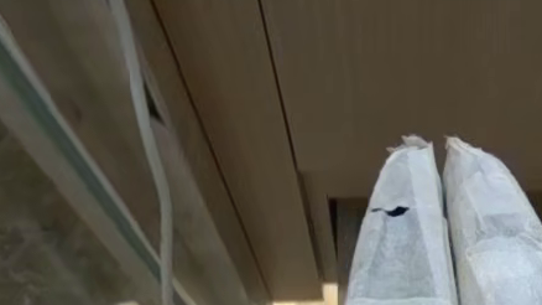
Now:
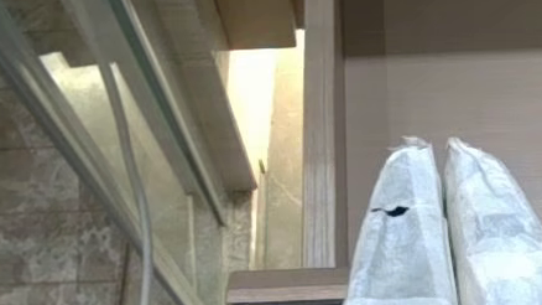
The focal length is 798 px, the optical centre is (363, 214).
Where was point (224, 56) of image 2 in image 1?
[264, 303]
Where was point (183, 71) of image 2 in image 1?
out of view
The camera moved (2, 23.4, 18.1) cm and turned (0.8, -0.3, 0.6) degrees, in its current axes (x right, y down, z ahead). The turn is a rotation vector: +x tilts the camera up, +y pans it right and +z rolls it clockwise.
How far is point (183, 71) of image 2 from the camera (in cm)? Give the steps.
Same point in image 1: out of view, so can't triangulate
Depth by eye: about 59.9 cm
